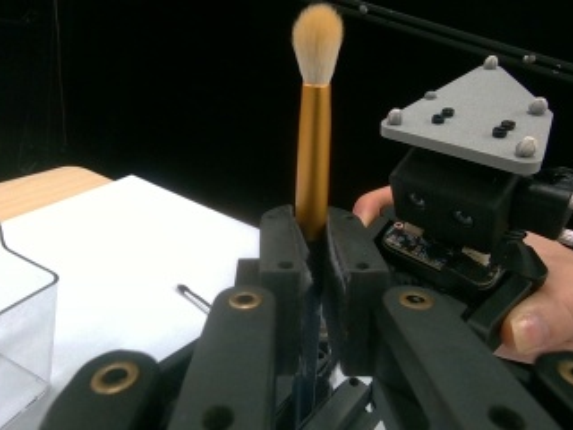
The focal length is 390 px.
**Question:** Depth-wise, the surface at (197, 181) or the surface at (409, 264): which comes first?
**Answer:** surface at (409, 264)

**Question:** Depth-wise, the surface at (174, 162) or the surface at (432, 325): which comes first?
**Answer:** surface at (432, 325)

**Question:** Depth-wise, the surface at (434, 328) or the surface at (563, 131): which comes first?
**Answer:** surface at (434, 328)

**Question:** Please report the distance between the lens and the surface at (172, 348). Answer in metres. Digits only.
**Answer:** 0.298

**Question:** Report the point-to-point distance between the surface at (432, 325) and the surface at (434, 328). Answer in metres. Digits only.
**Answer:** 0.001

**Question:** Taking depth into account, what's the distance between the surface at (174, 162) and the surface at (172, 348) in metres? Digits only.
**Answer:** 1.067

